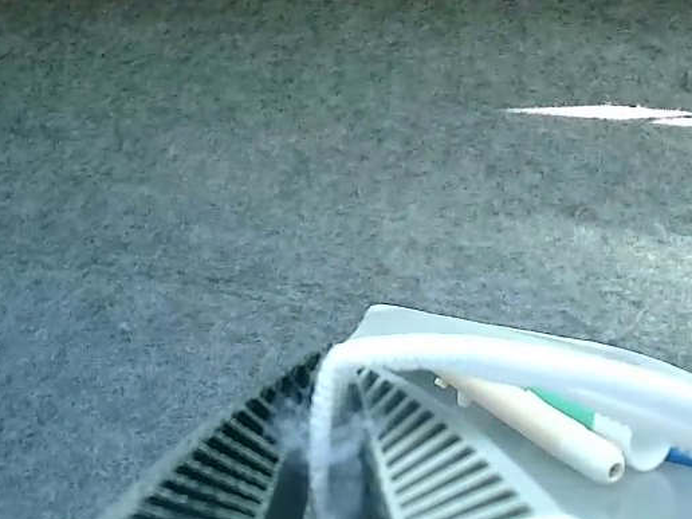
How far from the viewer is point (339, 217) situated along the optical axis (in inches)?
12.80

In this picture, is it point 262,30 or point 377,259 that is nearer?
point 377,259

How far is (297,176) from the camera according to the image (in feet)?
1.11

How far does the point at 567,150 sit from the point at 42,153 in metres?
0.30

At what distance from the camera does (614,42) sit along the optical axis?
0.35 metres

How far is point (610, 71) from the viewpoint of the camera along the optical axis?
1.121 ft

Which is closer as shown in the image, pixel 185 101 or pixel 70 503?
pixel 70 503

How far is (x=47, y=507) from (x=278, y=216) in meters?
0.18

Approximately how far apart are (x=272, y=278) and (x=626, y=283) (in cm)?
17.7

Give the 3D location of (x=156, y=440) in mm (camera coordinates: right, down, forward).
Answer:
(-90, 86, 291)

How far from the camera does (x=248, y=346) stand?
0.30 m

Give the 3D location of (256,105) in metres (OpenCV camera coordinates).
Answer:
(-0.052, -0.091, 0.360)

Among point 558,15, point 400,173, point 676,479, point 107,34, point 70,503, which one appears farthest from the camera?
point 107,34

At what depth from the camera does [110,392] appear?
30.3cm

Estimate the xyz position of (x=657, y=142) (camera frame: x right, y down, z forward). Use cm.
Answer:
(16.6, -6.2, 32.1)

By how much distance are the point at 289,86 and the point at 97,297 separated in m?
0.16

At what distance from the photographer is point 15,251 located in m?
0.34

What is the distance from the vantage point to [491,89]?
0.35 metres

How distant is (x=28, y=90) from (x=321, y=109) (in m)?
0.18

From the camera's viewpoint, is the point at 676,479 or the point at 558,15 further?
the point at 558,15

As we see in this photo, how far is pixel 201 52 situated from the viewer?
1.244ft

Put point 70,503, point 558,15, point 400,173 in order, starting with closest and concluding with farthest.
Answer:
point 70,503
point 400,173
point 558,15

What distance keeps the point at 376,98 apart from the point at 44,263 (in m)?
0.21
